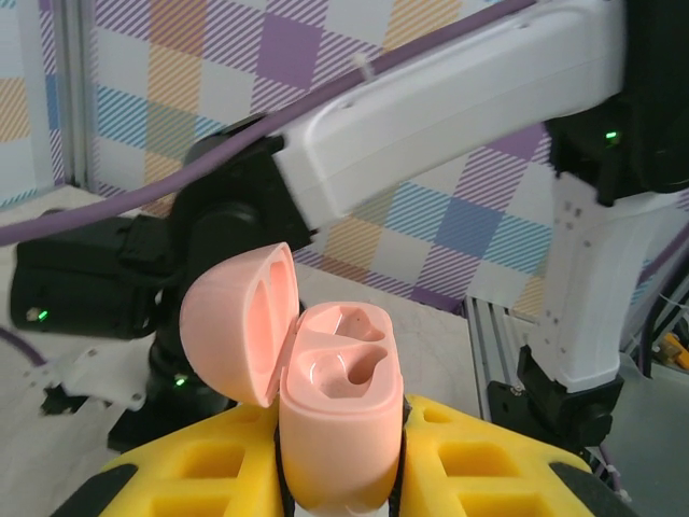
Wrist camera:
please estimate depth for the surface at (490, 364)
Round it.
60 cm
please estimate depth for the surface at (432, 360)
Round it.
57 cm
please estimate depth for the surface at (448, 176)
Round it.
67 cm
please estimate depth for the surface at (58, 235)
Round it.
21 cm
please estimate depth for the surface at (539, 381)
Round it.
40 cm
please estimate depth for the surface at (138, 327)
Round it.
23 cm
